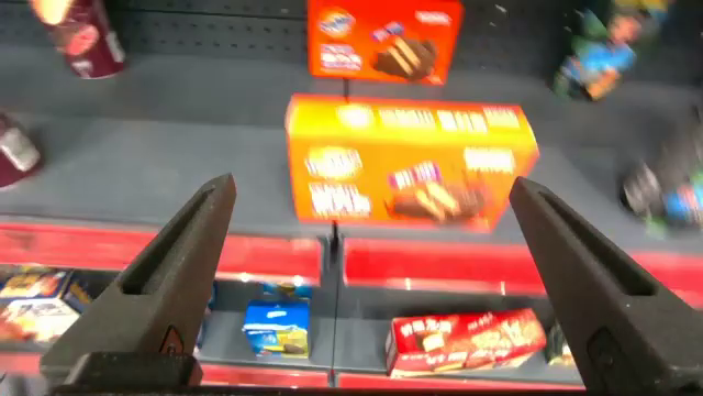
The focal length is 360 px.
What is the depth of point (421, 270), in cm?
33.3
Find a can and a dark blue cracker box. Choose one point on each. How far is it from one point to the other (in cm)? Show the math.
Can: pixel (74, 18), depth ~ 40.0 cm
Dark blue cracker box: pixel (277, 320), depth ~ 56.4 cm
Offset across the image ~ 44.0 cm
Depth offset = 56.4 - 40.0 = 16.4 cm
Distance = sqrt(offset across the image**2 + depth offset**2) = sqrt(44.0**2 + 16.4**2) = 47.0 cm
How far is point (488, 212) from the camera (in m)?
0.312
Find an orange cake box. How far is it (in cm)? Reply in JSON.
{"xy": [401, 161], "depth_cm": 27.5}
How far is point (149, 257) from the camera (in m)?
0.084
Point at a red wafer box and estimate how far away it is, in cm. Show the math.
Position in the image: (437, 344)
Opposite edges: (385, 348), (545, 336)
Size in the image = sqrt((545 - 385)**2 + (348 - 336)**2) = 160 px
Real size ~ 26.2 cm
Depth = focal length * real size / size in the image = 360 * 26.2 / 160 = 59.0 cm
